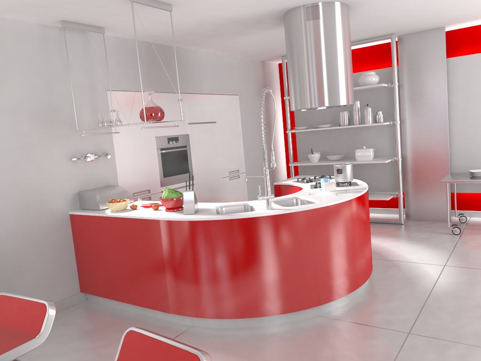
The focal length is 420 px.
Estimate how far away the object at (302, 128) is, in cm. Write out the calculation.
Endpoints: (295, 128), (309, 127)
Actual span ≈ 21.5 cm
Apparent span = √((309 − 295)² + (128 − 127)²) = 14 px
Depth = focal length × actual span / apparent span = 420 × 21.5 / 14 = 645.0 cm
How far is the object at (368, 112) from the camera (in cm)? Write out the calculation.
Endpoints: (367, 104), (368, 124)
Actual span ≈ 28.2 cm
Apparent span = √((368 − 367)² + (124 − 104)²) = 20 px
Depth = focal length × actual span / apparent span = 420 × 28.2 / 20 = 592.2 cm
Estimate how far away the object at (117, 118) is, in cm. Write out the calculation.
Endpoints: (117, 110), (118, 125)
Actual span ≈ 13.8 cm
Apparent span = √((118 − 117)² + (125 − 110)²) = 15 px
Depth = focal length × actual span / apparent span = 420 × 13.8 / 15 = 386.4 cm
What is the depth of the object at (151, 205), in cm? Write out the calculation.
Endpoints: (140, 206), (162, 204)
Actual span ≈ 20.5 cm
Apparent span = √((162 − 140)² + (206 − 204)²) = 22 px
Depth = focal length × actual span / apparent span = 420 × 20.5 / 22 = 391.4 cm
